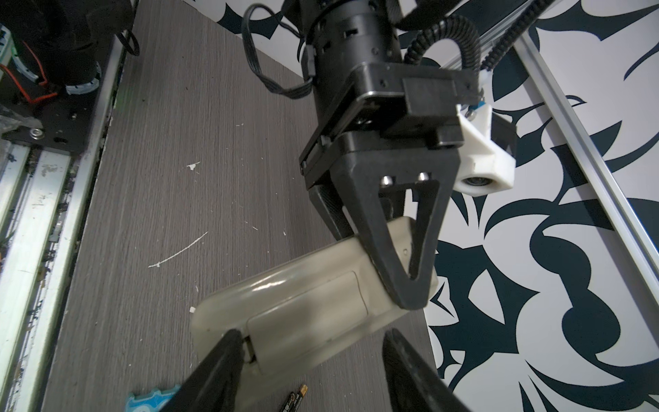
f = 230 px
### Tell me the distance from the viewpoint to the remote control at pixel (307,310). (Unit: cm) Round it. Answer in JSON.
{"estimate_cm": 11}

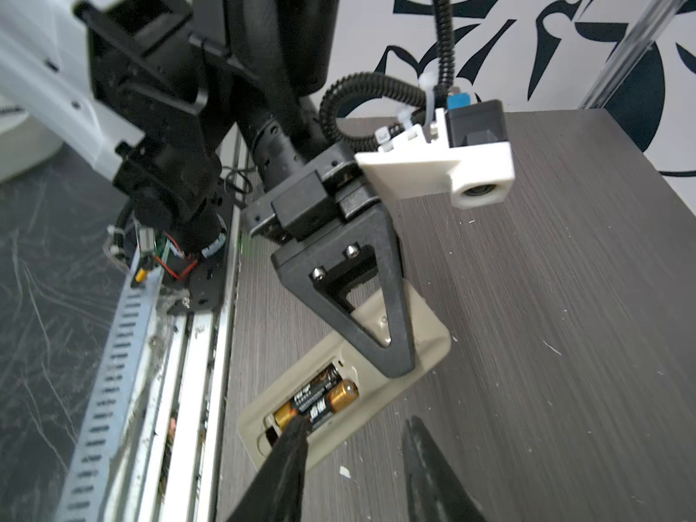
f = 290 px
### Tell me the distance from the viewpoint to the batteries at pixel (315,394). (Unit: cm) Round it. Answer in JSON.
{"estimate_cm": 16}

